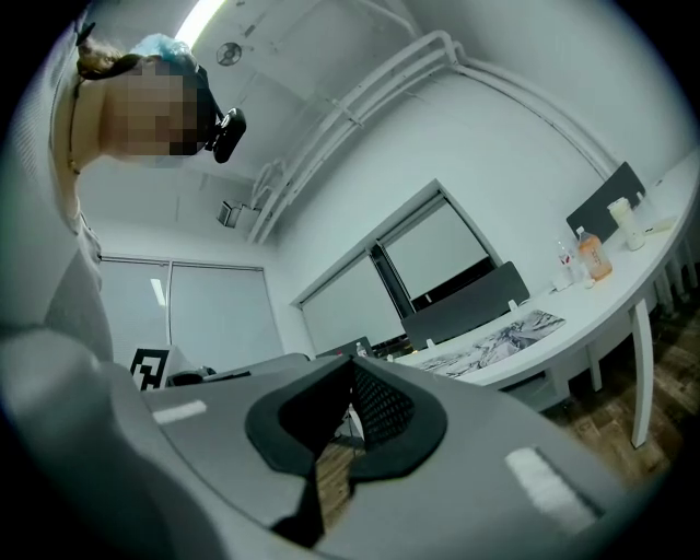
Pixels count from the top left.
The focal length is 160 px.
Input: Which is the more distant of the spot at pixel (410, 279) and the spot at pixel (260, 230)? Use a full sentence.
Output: Of the spot at pixel (410, 279) and the spot at pixel (260, 230), the more distant from the viewpoint is the spot at pixel (260, 230).
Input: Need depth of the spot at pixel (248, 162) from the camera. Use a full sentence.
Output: The range from the camera to the spot at pixel (248, 162) is 1.8m.
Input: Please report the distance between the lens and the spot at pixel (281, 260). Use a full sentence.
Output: Relative to the camera, the spot at pixel (281, 260) sits at a depth of 2.3m.
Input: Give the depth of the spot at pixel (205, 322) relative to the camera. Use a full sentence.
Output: The spot at pixel (205, 322) is at a depth of 1.4m.
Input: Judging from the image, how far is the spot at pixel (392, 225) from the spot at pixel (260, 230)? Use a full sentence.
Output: From the spot at pixel (392, 225) to the spot at pixel (260, 230) it is 1.9m.
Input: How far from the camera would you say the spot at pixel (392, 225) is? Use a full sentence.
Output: By my estimate, the spot at pixel (392, 225) is 1.4m from the camera.
